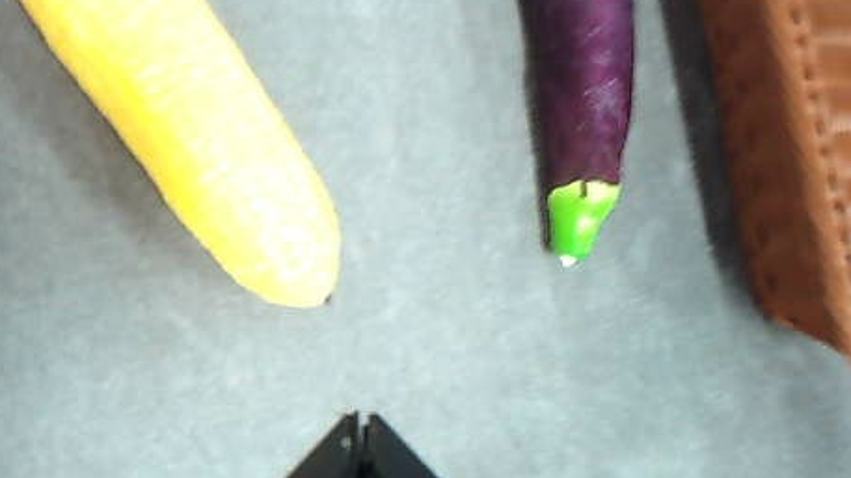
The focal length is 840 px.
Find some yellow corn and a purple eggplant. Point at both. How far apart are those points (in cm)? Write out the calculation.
Yellow corn: at (170, 86), depth ≈ 22.7 cm
Purple eggplant: at (570, 12), depth ≈ 31.5 cm
Gap across the image ≈ 13.7 cm
Depth gap = 31.5 - 22.7 = 8.8 cm
Straight-line distance = sqrt(gap across the image^2 + depth gap^2) = sqrt(13.7^2 + 8.8^2) = 16.3 cm
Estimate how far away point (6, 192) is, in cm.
23.4
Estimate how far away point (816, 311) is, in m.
0.341
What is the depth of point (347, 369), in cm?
27.5
